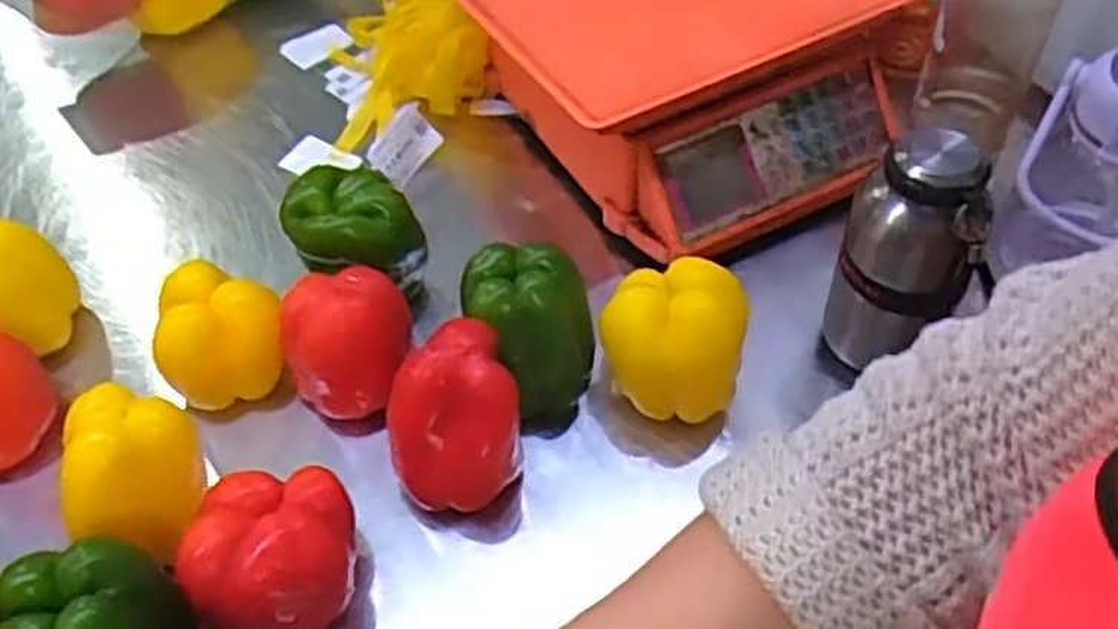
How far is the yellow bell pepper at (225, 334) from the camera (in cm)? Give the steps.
Edge pixels: (208, 261), (208, 412)
Real size ≈ 9.5 cm
Size in the image = 412 - 261 = 151 px
Focal length ≈ 950 px
Depth = focal length · real size / size in the image = 950 · 9.5 / 151 = 59.8 cm
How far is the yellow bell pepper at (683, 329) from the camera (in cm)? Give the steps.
Edge pixels: (687, 256), (687, 423)
Real size ≈ 10.4 cm
Size in the image = 423 - 256 = 167 px
Depth = focal length · real size / size in the image = 950 · 10.4 / 167 = 59.2 cm
